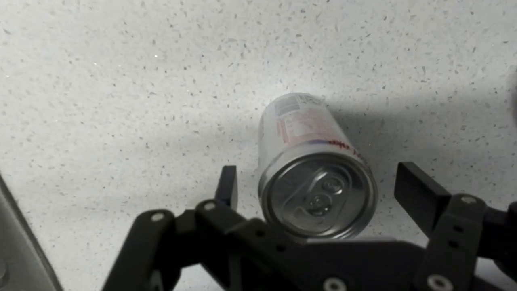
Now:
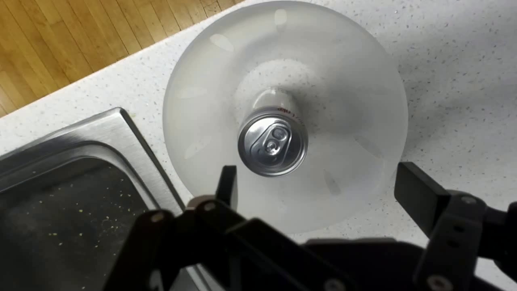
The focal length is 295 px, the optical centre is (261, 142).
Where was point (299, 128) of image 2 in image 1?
moved
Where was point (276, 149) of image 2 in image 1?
moved
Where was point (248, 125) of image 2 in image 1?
moved
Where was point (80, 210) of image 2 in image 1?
out of view
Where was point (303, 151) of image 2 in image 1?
moved
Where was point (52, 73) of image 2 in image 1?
out of view
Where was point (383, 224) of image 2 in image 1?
[245, 19]
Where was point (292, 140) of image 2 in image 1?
moved
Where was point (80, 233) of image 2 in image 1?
out of view
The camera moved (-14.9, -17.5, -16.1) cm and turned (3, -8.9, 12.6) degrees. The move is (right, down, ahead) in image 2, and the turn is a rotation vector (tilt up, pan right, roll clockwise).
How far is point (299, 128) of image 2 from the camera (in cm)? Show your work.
Same point in image 1: it moved, so can't triangulate
Depth by eye ≈ 21.7 cm
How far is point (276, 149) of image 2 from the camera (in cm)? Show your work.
Same point in image 1: it moved, so can't triangulate
Depth by eye ≈ 22.2 cm
